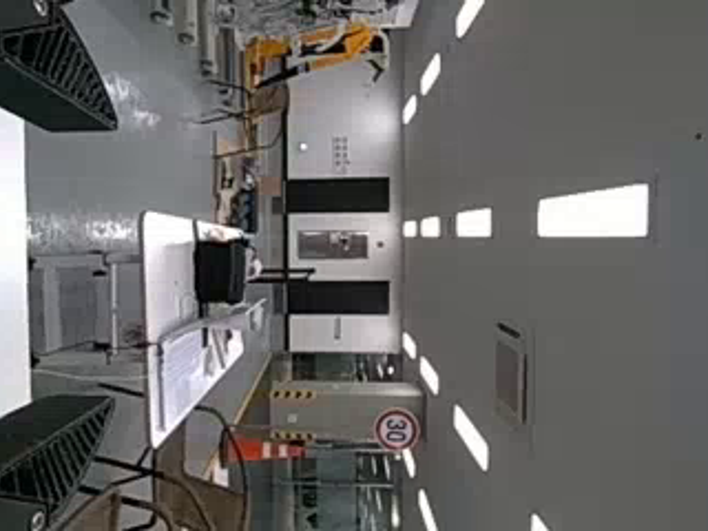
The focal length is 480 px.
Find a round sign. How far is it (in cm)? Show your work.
Location: (394, 425)
Endpoints: (377, 430), (419, 430)
Size in pixels = 419 - 377 = 42 px
Actual size: about 44.8 cm
Distance = focal length * actual size / size in pixels = 480 * 44.8 / 42 = 512.0 cm
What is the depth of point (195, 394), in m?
1.518
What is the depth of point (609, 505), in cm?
272.1
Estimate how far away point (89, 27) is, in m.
2.457
